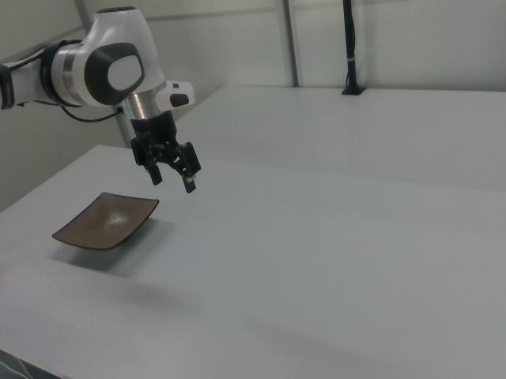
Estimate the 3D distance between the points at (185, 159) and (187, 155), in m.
0.016
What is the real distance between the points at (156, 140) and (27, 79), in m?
0.231
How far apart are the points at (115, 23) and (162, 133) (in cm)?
20.3
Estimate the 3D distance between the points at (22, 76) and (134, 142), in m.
0.252
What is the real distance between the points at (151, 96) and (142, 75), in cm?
4.8
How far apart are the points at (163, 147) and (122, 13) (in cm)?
24.6
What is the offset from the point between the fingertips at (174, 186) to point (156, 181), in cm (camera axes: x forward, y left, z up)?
1.7, 3.8, 1.1
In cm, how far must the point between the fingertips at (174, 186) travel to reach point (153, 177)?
4.8
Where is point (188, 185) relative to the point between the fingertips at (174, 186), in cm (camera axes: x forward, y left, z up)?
-3.9, -3.4, 0.1
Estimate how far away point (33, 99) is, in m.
0.757
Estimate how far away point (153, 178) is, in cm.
97.3
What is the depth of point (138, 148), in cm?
94.0
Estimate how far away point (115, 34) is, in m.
0.745
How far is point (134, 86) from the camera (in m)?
0.767
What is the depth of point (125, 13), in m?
0.755
